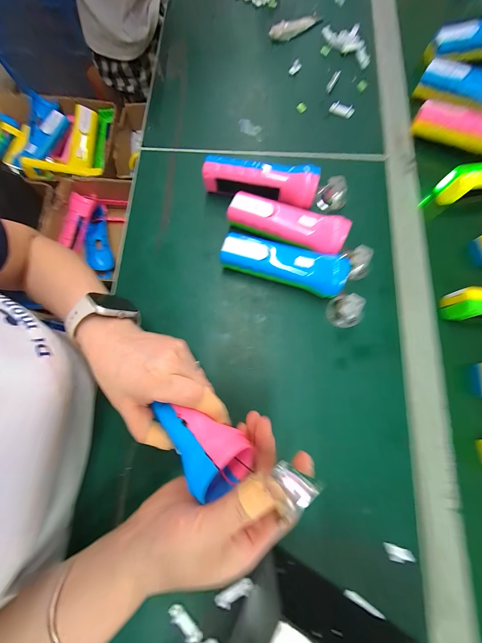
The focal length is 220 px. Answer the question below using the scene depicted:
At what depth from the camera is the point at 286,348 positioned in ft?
0.966

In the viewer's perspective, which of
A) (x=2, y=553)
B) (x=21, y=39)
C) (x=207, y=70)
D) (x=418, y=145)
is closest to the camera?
(x=2, y=553)

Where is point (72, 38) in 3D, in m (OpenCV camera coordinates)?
(-0.588, -0.989, 0.785)

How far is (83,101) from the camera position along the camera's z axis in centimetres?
51.0

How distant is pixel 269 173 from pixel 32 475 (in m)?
0.382

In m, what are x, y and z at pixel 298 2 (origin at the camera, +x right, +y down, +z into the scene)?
(0.112, -0.623, 0.438)

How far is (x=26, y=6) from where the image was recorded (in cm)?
73.9

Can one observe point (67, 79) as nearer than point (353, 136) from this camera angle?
No

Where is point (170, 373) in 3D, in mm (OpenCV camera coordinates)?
(-59, 43, 188)

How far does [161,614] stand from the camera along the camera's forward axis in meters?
0.237

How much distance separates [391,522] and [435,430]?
0.380 feet

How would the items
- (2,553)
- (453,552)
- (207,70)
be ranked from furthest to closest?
(207,70), (453,552), (2,553)

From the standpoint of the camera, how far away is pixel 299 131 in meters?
0.374

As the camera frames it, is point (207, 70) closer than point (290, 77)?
No

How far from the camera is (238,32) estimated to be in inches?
17.61

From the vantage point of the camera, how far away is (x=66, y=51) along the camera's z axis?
2.699 feet

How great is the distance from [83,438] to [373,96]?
0.671 m

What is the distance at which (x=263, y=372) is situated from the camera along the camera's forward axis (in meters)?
0.293

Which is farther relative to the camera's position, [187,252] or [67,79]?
[67,79]

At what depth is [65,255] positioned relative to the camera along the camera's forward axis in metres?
0.292

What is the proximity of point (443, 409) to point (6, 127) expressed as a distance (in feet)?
3.257

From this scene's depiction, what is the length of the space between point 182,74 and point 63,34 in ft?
2.273

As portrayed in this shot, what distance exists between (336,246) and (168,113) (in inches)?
23.73
